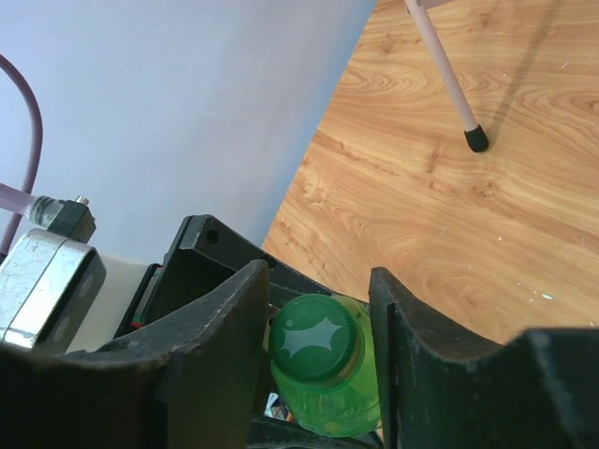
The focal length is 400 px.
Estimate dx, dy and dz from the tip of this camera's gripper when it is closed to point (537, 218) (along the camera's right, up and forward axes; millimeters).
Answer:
(202, 22, 185)

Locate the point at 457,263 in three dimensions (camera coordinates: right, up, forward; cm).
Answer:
(15.9, -3.9, 39.2)

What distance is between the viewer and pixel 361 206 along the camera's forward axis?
1.818ft

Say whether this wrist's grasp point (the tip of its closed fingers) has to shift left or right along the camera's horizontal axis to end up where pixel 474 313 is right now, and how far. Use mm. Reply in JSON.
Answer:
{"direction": "right", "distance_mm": 155}

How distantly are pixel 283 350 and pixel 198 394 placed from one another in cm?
4.8

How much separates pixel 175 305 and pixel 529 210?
1.006ft

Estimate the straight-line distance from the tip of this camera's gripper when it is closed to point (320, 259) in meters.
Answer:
0.456

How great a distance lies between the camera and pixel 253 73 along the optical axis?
0.697 m

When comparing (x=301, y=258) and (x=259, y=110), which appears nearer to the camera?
(x=301, y=258)

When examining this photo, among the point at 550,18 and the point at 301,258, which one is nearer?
the point at 550,18

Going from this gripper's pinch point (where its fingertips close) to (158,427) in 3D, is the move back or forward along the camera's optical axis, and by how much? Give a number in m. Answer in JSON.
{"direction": "back", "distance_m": 0.082}

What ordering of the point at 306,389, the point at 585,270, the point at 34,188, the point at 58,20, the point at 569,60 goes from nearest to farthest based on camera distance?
the point at 306,389 < the point at 585,270 < the point at 569,60 < the point at 58,20 < the point at 34,188

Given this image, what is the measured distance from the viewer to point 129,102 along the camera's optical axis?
0.651 metres

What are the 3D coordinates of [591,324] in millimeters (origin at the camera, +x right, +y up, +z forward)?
(215, -73, 275)

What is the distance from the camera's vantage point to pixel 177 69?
658mm

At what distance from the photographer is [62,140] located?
63.9cm

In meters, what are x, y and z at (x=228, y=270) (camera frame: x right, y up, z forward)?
(-0.036, -0.024, 0.211)

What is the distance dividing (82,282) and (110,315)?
34mm

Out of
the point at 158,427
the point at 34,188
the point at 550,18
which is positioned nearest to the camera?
the point at 158,427

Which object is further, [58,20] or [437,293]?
[58,20]

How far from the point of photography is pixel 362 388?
5.66 inches

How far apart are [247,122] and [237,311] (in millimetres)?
647

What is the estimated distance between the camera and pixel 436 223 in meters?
0.430

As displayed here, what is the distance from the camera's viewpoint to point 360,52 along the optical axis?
691 millimetres

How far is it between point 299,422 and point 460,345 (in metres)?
0.122

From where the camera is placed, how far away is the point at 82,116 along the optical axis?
63.6 centimetres

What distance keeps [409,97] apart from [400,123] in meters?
0.037
